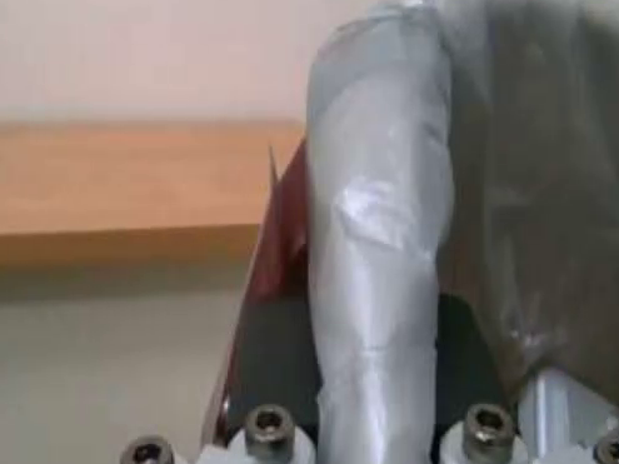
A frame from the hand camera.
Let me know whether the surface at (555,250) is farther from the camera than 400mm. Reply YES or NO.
NO
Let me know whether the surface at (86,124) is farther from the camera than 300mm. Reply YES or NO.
YES
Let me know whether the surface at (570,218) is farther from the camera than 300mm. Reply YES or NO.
NO
